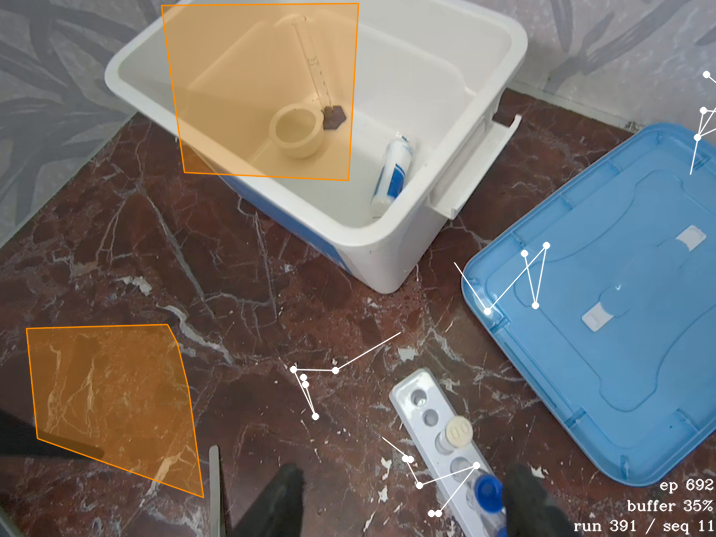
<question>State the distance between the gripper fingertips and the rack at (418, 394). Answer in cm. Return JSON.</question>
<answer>{"result_cm": 23.4}</answer>
